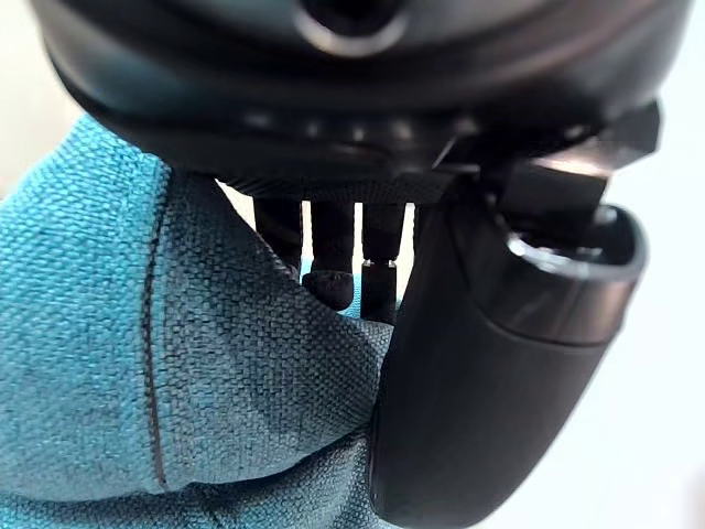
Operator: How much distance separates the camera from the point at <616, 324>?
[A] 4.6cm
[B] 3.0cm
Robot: A
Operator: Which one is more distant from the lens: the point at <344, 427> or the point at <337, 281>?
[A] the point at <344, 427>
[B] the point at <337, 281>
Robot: B
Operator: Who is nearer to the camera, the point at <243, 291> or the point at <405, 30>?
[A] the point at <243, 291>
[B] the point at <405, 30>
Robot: B
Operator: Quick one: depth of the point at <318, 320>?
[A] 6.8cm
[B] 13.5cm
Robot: A
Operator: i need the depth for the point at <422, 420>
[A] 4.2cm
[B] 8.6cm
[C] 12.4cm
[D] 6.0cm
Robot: D
